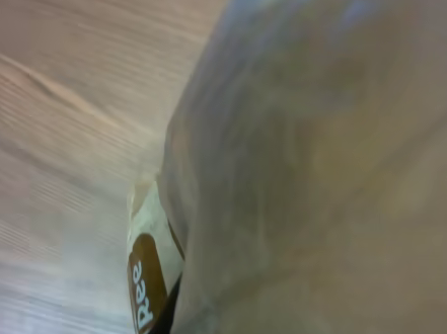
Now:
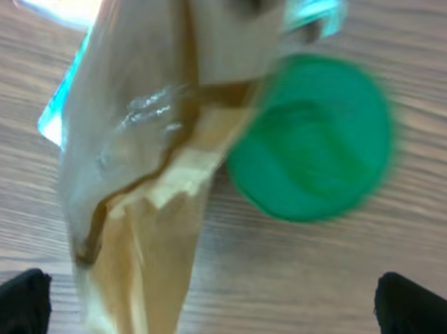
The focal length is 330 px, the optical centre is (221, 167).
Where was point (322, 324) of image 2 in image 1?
out of view
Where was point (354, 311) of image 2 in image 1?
out of view
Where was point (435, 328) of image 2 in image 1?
on the gripper
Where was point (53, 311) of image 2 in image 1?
on the gripper
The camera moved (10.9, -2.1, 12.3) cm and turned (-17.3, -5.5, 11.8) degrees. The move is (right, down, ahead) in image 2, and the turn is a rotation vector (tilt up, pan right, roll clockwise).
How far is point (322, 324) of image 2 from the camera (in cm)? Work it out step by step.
In image 1: out of view, so can't triangulate
Depth by eye ≈ 25.9 cm
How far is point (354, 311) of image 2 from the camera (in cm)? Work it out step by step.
In image 1: out of view, so can't triangulate
Depth by eye ≈ 25.5 cm
